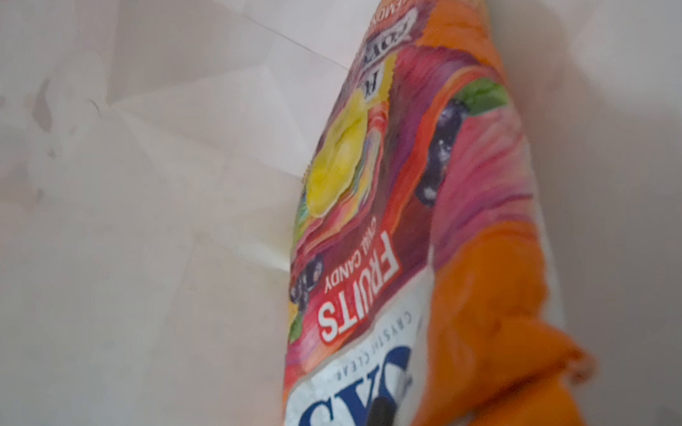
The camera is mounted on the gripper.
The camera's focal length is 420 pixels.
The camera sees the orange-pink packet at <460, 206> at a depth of 8.5 centimeters.
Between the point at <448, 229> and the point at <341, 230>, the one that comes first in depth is the point at <448, 229>.
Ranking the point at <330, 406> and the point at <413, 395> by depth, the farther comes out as the point at <330, 406>.
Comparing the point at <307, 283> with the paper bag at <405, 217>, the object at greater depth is the point at <307, 283>.
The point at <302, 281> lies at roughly 14.0 centimeters from the camera.
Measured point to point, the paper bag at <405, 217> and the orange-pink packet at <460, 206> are 1.7 centimeters apart.
